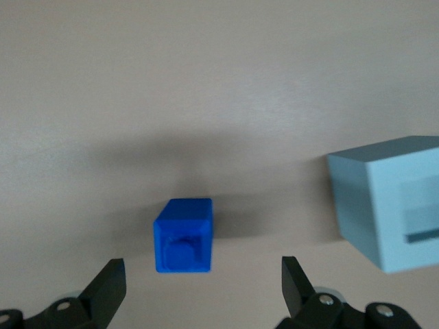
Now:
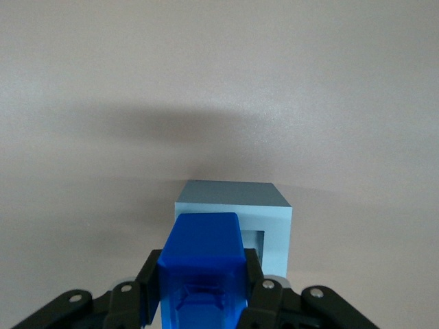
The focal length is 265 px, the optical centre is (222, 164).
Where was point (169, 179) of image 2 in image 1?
[311, 159]
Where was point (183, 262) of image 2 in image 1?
moved
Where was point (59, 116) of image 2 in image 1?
[190, 125]
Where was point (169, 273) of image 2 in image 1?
moved
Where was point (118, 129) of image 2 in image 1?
[251, 123]
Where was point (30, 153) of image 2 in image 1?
[168, 168]
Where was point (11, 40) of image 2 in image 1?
[132, 63]
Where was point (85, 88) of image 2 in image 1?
[210, 90]
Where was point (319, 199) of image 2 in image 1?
out of view
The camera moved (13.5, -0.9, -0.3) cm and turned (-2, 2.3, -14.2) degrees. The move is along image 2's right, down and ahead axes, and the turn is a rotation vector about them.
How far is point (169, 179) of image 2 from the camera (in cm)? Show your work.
Same point in image 1: (311, 159)
Lens distortion: small
Corrected for the turn = (311, 159) rotated by (2, -2.3, 14.2) degrees = (299, 170)
Shift in x = 299 - 169 = 130 px
Pixels from centre = 299 - 222 = 77 px
Depth = (focal length · move right - pixels from centre · move ahead) / shift = (265 · 13.5 - 77 · (-0.3)) / 130 = (3577.5 - (-23.1)) / 130 = 3600.6 / 130 = 27.7 cm
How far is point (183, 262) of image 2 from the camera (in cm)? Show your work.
Same point in image 1: it moved, so can't triangulate
Depth ≈ 12.7 cm
